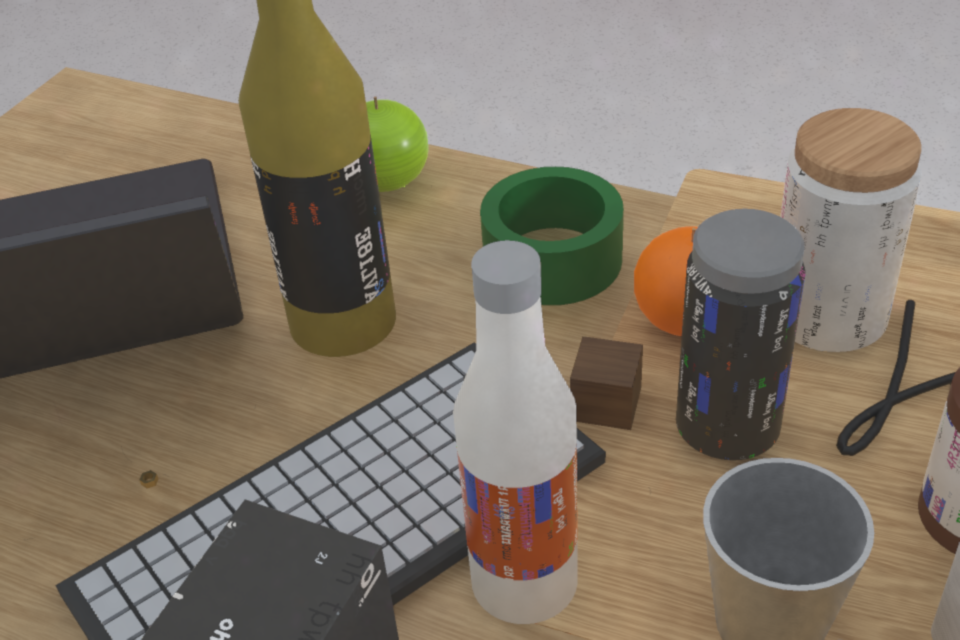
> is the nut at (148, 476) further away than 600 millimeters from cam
yes
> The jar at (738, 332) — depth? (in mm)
657 millimeters
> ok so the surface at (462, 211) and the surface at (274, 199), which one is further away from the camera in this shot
the surface at (462, 211)
